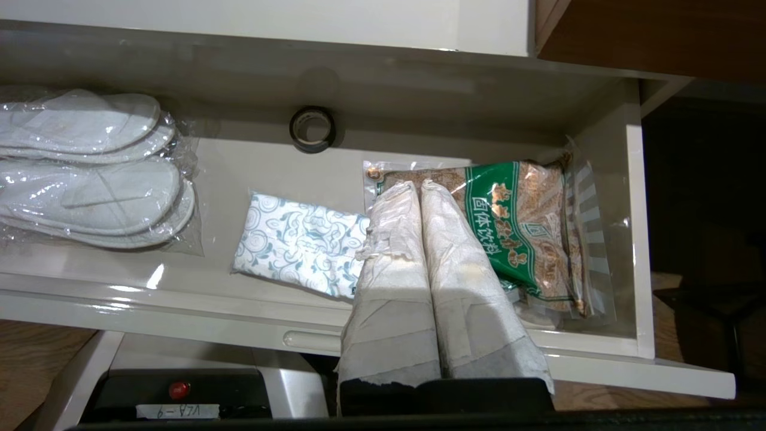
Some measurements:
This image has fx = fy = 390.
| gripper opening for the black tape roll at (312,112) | 2.4in |
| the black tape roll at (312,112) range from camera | 20.9in |
